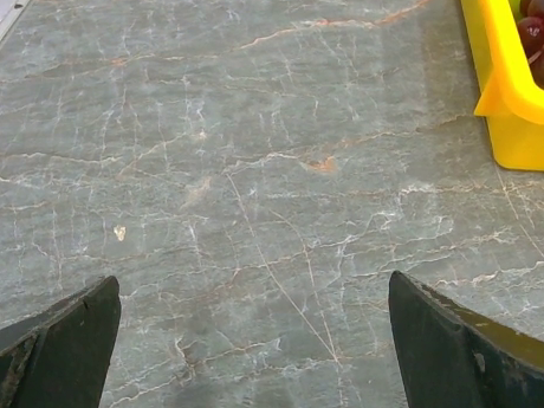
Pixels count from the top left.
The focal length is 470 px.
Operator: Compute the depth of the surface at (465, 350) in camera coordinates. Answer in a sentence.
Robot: I'd estimate 9.5 cm.
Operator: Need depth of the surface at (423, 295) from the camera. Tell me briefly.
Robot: Somewhere near 12.4 cm.
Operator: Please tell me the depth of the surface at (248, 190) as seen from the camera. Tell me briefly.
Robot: Depth: 27.6 cm.
